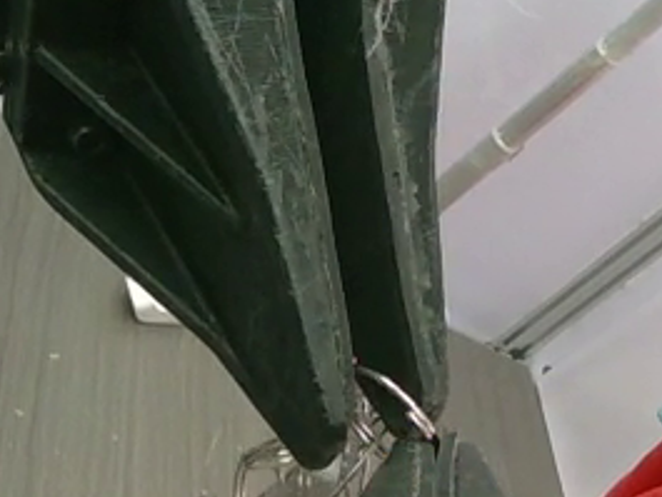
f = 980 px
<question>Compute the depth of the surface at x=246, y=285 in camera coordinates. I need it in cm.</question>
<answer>15.1 cm.</answer>
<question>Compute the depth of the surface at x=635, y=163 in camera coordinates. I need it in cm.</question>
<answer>96.8 cm.</answer>
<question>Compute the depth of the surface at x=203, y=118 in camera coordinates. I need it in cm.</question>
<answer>15.0 cm.</answer>
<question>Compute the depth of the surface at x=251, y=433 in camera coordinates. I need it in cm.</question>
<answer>75.3 cm.</answer>
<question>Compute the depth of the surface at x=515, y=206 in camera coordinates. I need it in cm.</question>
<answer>99.8 cm.</answer>
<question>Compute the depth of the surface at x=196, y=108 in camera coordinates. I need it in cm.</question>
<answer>15.2 cm.</answer>
